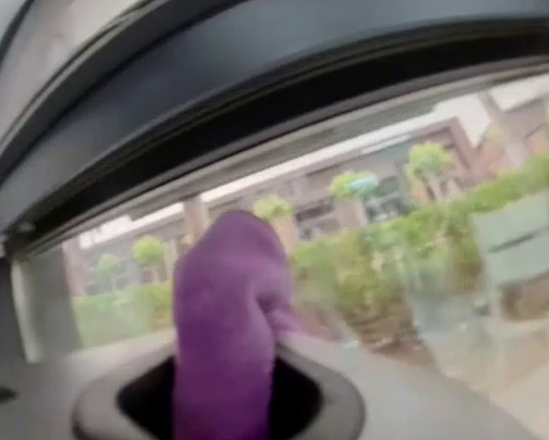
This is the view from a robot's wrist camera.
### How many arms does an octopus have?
An octopus has eight arms.

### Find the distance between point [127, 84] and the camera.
4.3 inches

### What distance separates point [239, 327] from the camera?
3.0 inches

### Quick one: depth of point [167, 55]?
4.2 inches

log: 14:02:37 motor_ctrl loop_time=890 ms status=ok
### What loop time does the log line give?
890 ms

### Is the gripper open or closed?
It's not possible to tell, as no gripper jaws are clearly visible.

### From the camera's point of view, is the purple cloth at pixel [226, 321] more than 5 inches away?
no

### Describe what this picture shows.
A soft-looking purple object sticks up from a dark, rounded opening in front of a window, with hedges, small trees and buildings outside.

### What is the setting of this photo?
Indoors, beside a window

